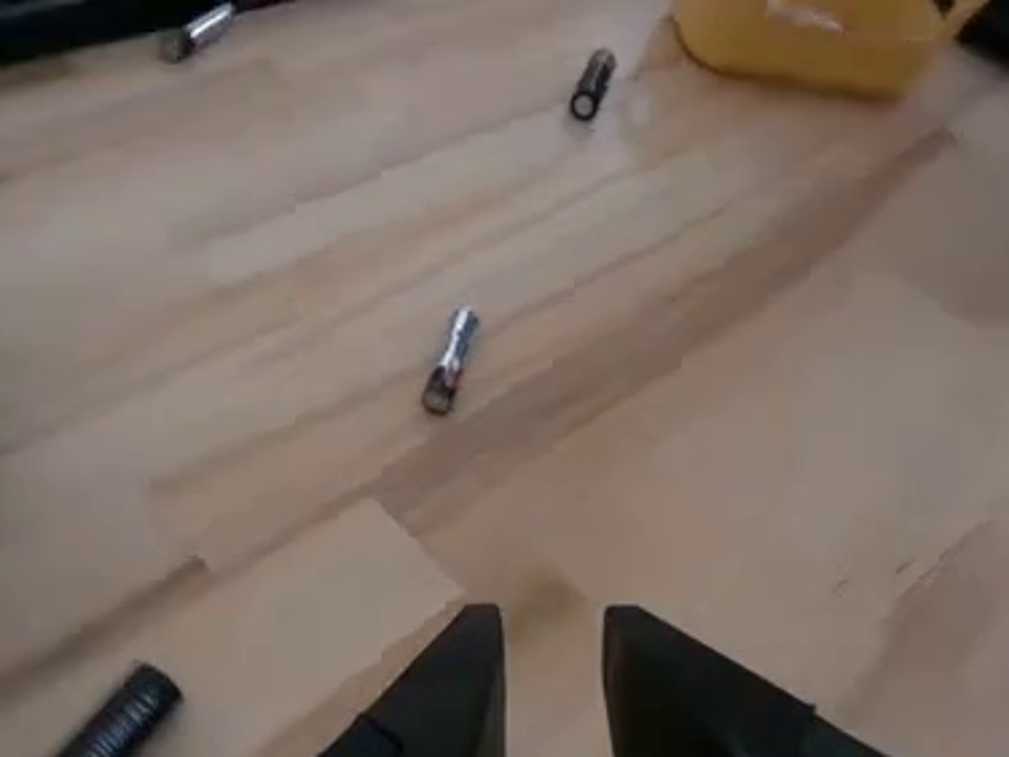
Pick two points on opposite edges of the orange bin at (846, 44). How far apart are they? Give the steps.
Physical size ≈ 12.8 cm
Opposite edges: (688, 48), (937, 48)
Size in the image = 937 − 688 = 249 px
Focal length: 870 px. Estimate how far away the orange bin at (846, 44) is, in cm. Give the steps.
Depth = focal length × physical size / size in the image = 870 × 12.8 / 249 = 44.7 cm
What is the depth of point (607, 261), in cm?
34.6
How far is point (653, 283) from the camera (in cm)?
34.3
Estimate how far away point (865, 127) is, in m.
0.458
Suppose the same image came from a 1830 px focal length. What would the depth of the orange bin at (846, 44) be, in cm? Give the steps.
Depth = focal length × physical size / size in the image = 1830 × 12.8 / 249 = 94.1 cm
